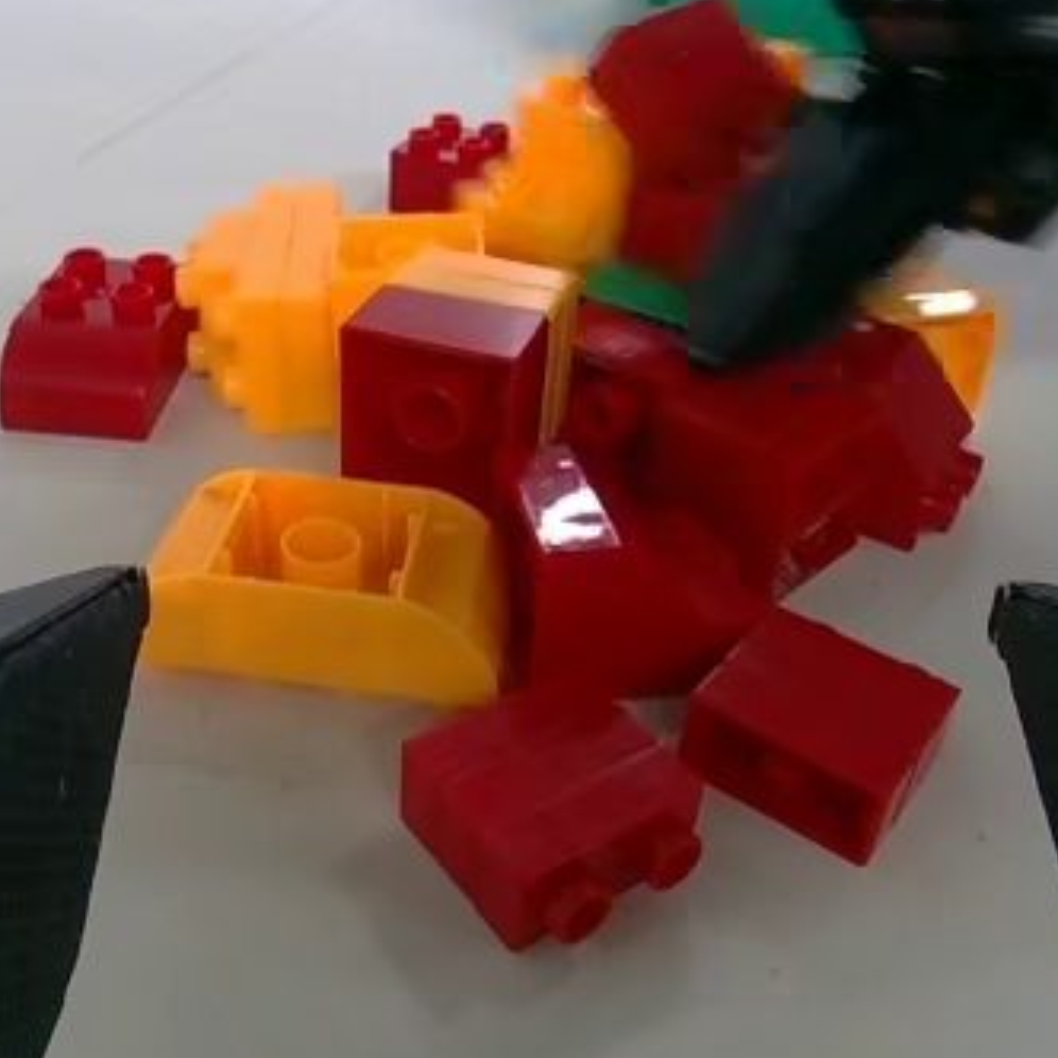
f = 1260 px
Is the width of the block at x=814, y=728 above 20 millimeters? yes
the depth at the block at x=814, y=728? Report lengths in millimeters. 180 millimeters
